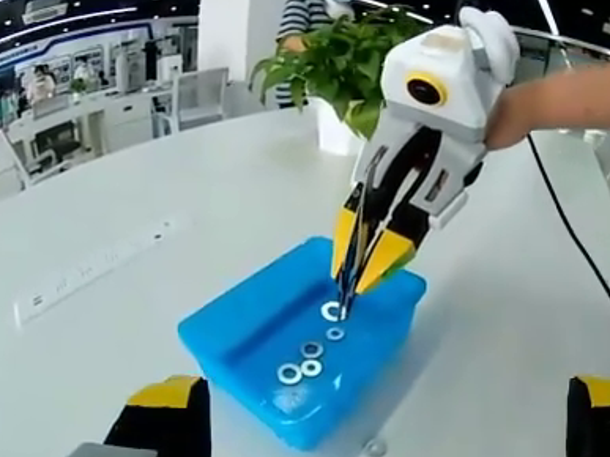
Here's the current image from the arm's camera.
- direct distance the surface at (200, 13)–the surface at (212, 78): 1553 mm
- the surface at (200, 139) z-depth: 903 mm
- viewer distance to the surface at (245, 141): 853 mm
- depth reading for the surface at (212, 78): 2284 mm
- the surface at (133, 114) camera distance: 2187 mm
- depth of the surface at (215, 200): 532 mm
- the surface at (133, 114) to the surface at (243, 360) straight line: 2507 mm
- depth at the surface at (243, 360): 258 mm
